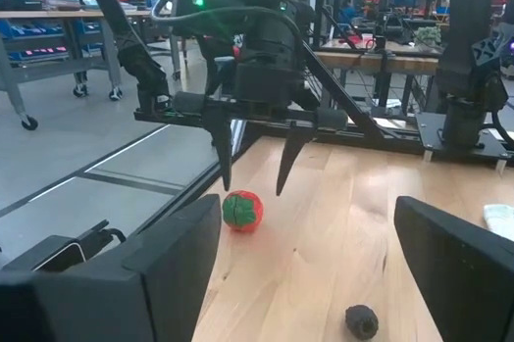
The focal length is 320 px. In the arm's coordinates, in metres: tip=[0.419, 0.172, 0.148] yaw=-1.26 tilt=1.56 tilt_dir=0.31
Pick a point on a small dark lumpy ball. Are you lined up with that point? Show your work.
Small dark lumpy ball: at (361, 318)
Going straight down, the gripper lands: below the image
Error right in the image ≈ 0.053 m
Error up in the image ≈ 0.077 m
Image right, in the arm's axes = (cos(yaw), sin(yaw)) = (cos(-1.26), sin(-1.26)) = (0.306, -0.952)
Image up, in the arm's axes = (-sin(yaw), cos(yaw)) = (0.952, 0.306)
Move = error right × image right + error up × image up = 0.053 × (0.306, -0.952) + 0.077 × (0.952, 0.306) = (0.090, -0.027) m
Goal = tip + move = (0.419, 0.172) + (0.090, -0.027) = (0.509, 0.145) m
Distance to move = √(0.090² + (-0.027)²) = 0.094 m
Lined up (within 0.02 m)? 0.094 ≥ 0.02, so no
